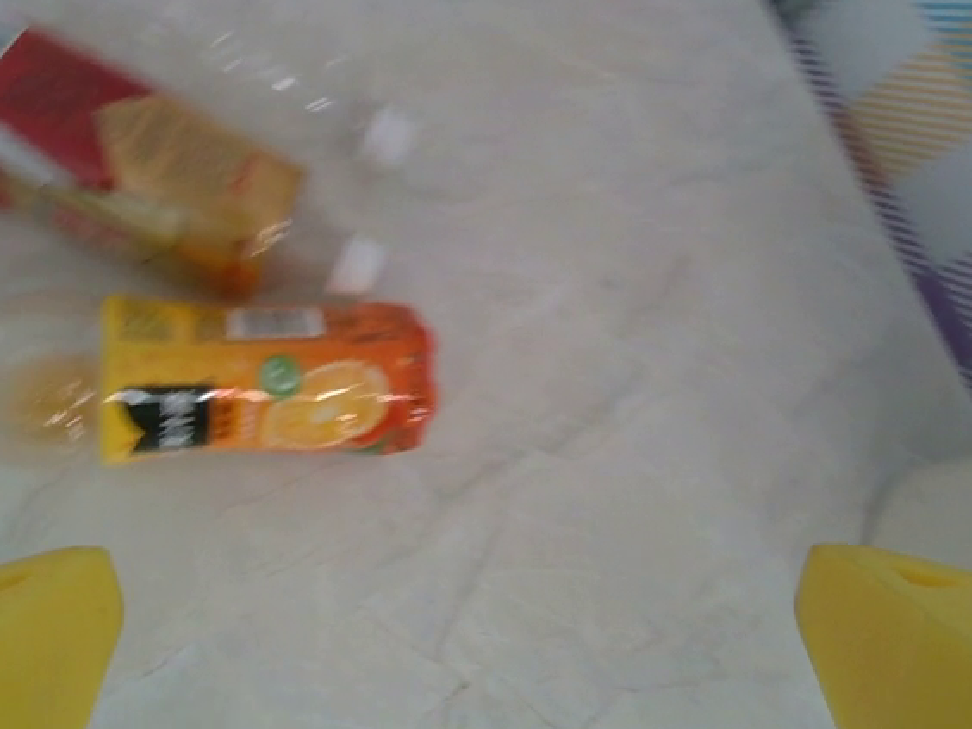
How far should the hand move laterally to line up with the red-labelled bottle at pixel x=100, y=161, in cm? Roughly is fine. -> left 13 centimetres
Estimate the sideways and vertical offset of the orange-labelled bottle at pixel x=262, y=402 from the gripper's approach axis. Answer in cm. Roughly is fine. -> left 7 centimetres, down 6 centimetres
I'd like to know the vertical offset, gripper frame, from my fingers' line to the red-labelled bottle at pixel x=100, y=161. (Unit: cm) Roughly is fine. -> up 2 centimetres
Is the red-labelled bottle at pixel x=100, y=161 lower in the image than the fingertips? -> no
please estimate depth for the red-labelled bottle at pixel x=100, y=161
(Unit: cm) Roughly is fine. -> around 25 centimetres
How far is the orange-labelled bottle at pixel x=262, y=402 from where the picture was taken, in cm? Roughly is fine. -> around 25 centimetres
